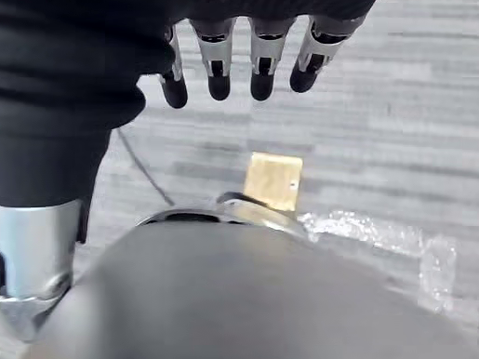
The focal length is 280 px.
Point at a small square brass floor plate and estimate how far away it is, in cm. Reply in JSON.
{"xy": [272, 179], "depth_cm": 62.0}
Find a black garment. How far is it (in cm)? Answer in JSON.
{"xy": [47, 19], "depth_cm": 5.5}
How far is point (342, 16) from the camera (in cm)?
8.3
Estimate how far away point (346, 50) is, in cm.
63.5
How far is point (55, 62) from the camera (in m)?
0.059
